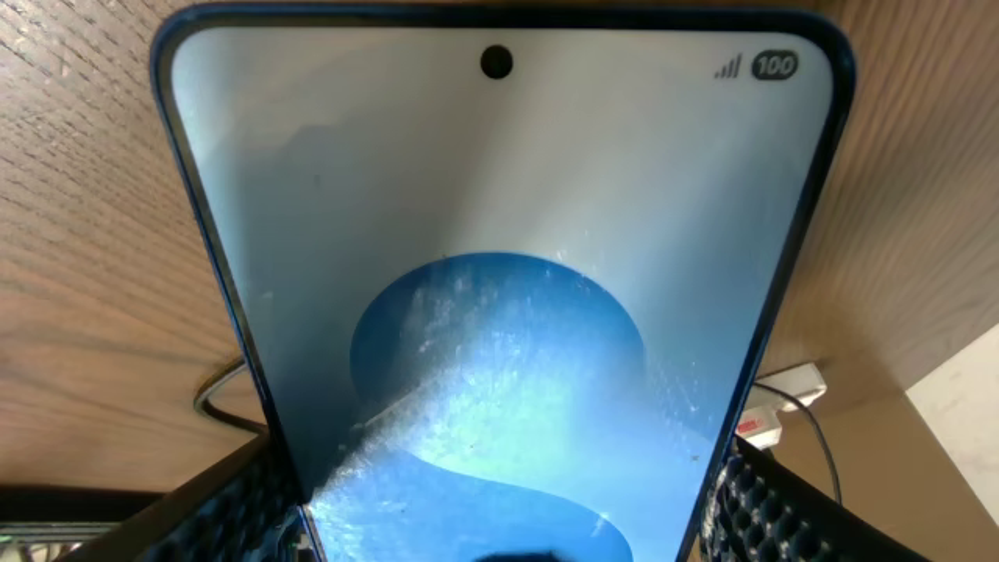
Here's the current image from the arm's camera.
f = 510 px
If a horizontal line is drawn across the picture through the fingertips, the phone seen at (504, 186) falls above it.
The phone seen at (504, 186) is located 2 inches from the end effector's fingertips.
